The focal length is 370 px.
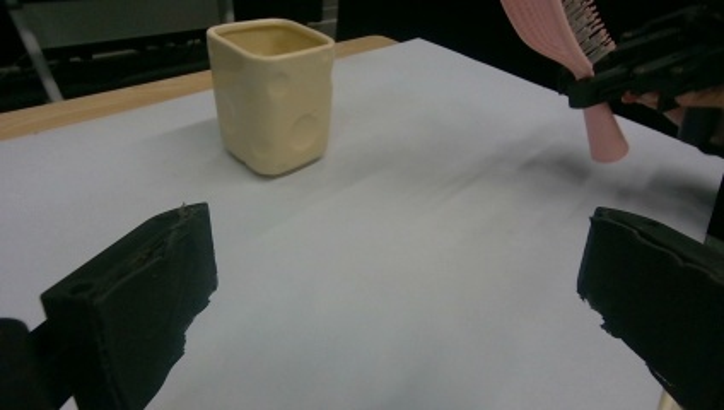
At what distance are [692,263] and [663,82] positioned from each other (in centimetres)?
28.0

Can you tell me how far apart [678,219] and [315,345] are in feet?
1.239

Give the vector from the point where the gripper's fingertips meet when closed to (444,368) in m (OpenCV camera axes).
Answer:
(0.040, 0.096, 0.110)

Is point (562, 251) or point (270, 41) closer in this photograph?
point (562, 251)

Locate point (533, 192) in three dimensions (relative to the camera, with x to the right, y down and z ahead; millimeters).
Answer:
(171, -13, 369)

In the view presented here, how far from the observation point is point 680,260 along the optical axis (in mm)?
65

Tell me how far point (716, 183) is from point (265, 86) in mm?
507

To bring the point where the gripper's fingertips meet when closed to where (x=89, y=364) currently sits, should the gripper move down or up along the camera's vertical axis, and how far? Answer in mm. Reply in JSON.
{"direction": "down", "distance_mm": 22}

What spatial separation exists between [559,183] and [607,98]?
0.378 ft

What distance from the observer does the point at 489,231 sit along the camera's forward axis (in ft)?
1.042

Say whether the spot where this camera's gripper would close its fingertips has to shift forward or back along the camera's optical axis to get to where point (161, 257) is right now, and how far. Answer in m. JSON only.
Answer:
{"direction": "back", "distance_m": 0.043}

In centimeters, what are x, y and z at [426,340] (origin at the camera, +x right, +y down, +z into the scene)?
(4.0, 8.5, 23.3)

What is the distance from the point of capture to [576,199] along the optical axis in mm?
369

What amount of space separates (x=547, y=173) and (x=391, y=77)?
26.2 cm

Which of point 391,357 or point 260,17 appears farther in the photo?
point 260,17

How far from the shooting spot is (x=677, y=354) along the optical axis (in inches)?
2.62

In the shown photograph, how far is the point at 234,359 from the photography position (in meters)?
0.210

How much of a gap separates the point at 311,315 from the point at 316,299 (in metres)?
0.012

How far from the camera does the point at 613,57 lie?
11.90 inches

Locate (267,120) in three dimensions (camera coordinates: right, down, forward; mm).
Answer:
(-75, -67, 291)

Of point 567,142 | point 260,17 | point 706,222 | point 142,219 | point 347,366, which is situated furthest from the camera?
point 260,17

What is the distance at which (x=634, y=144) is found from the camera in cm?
47.5

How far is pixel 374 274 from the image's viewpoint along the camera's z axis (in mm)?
268

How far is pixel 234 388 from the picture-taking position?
7.81 inches

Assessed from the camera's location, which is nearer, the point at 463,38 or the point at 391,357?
the point at 391,357

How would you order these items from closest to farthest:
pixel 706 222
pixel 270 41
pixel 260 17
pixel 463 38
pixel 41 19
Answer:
pixel 270 41
pixel 706 222
pixel 463 38
pixel 41 19
pixel 260 17

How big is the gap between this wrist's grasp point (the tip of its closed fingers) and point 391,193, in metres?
0.228
